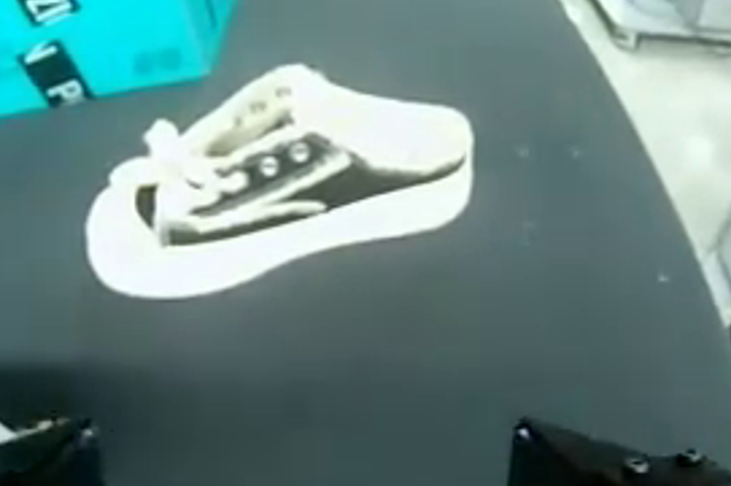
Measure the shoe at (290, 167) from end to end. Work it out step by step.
True size ~ 26.2 cm
Endpoints: (88, 227), (466, 116)
Size in pixels = sqrt((466 - 88)**2 + (227 - 116)**2) = 394 px
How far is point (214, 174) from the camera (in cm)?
31.7
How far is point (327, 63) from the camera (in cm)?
51.8
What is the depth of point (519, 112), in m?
0.437
